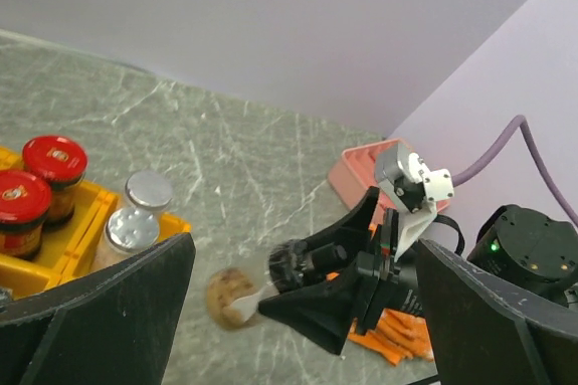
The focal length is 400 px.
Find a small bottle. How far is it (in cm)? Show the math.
Pixel: (148, 191)
Endpoints: (124, 186), (171, 196)
Apparent size = √((171 − 124)² + (196 − 186)²) = 48 px
Physical size ≈ 5.7 cm
Distance = focal length × physical size ÷ apparent size = 400 × 5.7 ÷ 48 = 47.5 cm
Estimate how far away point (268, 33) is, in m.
0.847
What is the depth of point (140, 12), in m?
0.733
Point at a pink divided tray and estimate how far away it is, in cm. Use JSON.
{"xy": [352, 178], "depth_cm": 91.3}
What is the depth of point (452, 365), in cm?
10.7
